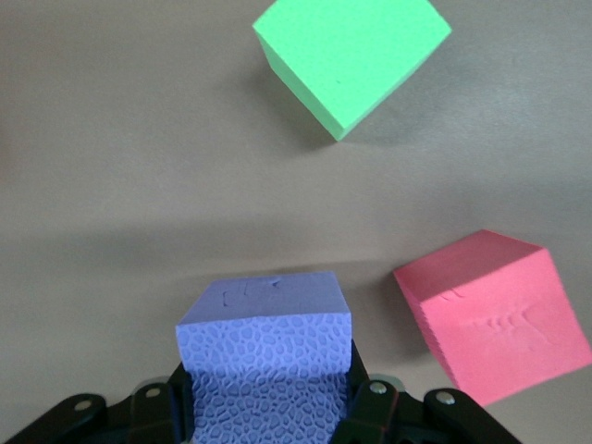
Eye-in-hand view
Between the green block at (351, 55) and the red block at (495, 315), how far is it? Looks like 133 mm.
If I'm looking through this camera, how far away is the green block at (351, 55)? The depth is 150 mm.
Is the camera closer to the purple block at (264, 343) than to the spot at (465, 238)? yes
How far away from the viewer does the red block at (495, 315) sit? 163 mm.
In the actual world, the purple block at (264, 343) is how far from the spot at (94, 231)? Just about 167 mm.
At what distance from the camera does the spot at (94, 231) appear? 230 mm or so.
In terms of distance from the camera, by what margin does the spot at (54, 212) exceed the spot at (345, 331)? Estimated 110 mm.
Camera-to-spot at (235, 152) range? Looks like 219 mm.
